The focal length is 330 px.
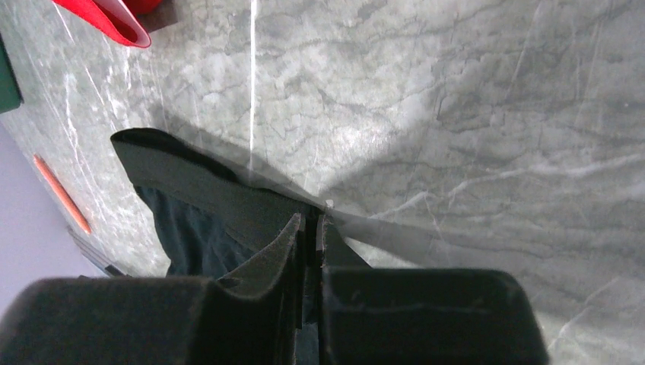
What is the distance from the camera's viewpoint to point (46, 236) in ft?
2.18

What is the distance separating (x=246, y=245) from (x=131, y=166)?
107 mm

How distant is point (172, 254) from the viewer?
0.864 ft

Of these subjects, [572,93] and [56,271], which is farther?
[56,271]

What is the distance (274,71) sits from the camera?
0.424ft

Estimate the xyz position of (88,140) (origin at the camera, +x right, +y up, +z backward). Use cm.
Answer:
(-23.3, 4.0, -31.7)

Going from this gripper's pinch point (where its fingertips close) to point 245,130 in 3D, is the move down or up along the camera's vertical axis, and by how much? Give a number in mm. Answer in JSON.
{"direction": "up", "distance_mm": 43}

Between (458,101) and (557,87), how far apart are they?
23 mm

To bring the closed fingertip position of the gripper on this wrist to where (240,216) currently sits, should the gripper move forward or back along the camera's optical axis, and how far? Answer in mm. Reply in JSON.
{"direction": "forward", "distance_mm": 38}

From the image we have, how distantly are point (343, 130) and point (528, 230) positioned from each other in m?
0.07

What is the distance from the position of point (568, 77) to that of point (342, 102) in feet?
0.21

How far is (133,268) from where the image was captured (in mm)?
483

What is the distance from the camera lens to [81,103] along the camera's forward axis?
0.916ft

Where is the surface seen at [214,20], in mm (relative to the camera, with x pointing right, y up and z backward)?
(-47, 67, -136)

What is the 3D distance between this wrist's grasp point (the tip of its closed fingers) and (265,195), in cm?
3.4

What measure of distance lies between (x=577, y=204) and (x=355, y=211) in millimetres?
76

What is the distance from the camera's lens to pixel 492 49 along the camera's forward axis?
8.2 cm

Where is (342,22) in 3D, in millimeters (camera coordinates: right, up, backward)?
(4, 49, -102)

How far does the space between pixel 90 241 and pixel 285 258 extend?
67.8 centimetres

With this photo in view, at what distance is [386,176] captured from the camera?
0.394 feet

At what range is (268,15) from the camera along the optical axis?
118mm

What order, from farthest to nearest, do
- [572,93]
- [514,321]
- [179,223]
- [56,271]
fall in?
[56,271]
[179,223]
[572,93]
[514,321]

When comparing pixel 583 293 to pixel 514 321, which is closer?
pixel 514 321

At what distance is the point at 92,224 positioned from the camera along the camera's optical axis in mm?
515

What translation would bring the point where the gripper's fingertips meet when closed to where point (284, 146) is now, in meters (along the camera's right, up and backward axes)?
(-0.014, 0.034, 0.003)

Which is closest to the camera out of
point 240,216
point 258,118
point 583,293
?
point 583,293
